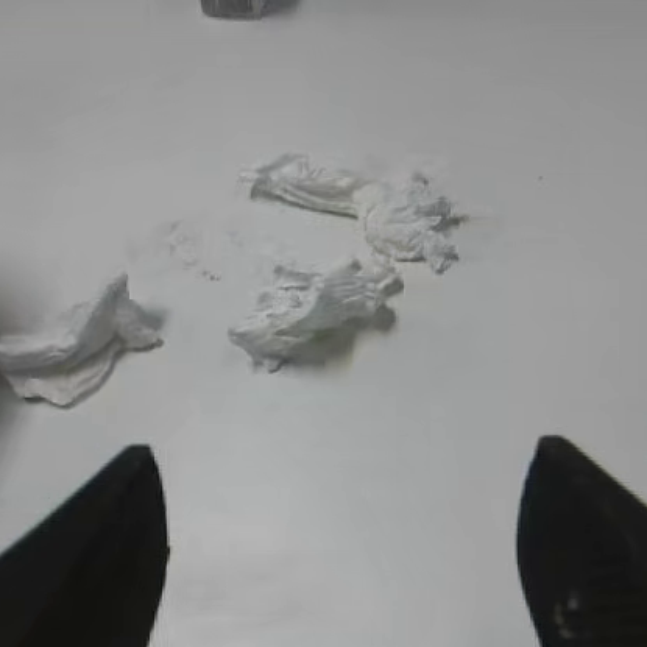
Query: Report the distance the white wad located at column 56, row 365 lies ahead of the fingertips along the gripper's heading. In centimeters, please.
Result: Still 22.4 centimeters.
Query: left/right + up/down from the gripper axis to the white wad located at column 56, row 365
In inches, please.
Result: Shift 5.1 inches to the left and 3.2 inches down.
